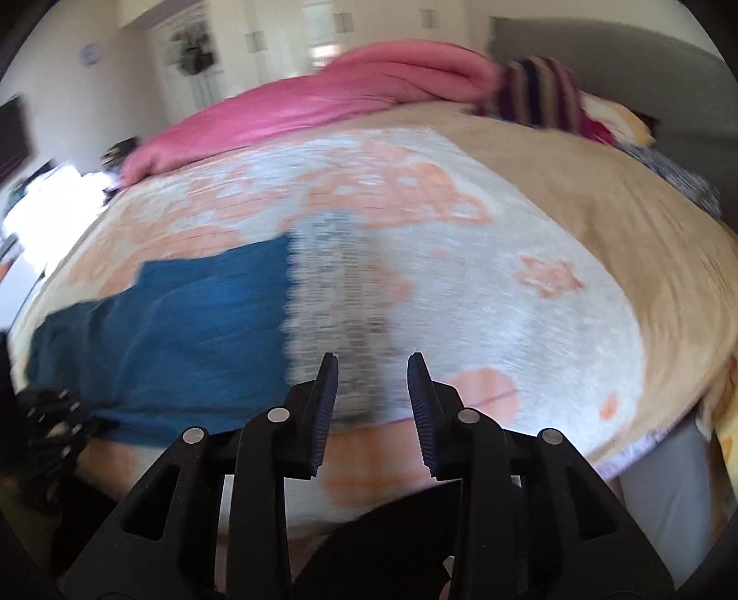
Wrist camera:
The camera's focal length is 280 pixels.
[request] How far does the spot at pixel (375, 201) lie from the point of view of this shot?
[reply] Approximately 0.336 metres
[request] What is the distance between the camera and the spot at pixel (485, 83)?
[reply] Approximately 0.871 metres
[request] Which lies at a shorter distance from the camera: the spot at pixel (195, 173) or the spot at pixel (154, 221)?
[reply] The spot at pixel (154, 221)
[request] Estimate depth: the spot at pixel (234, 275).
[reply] Approximately 0.257 metres
